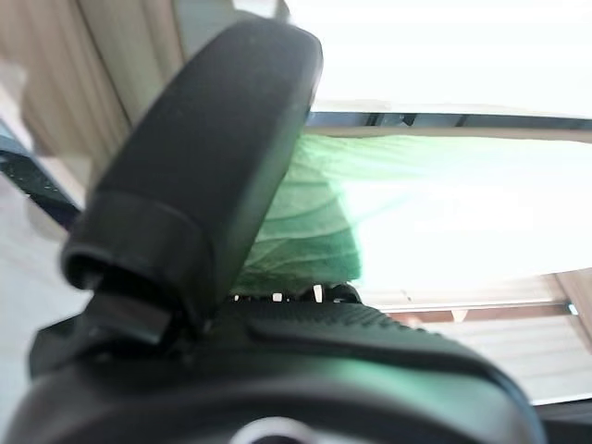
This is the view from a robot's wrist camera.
### What's the length of the vector from the surface at <126, 356> to the surface at <93, 247>? (Unit: centimeters) Roughly is fine. Spell it out.
two centimetres

### How far is the surface at <184, 229> from where the picture was taken? (Unit: centimeters) Roughly is fine. Spell it out.
five centimetres

### Could you estimate how far the surface at <102, 243> is from the camera? (Unit: centimeters) Roughly is fine. Spell it out.
five centimetres

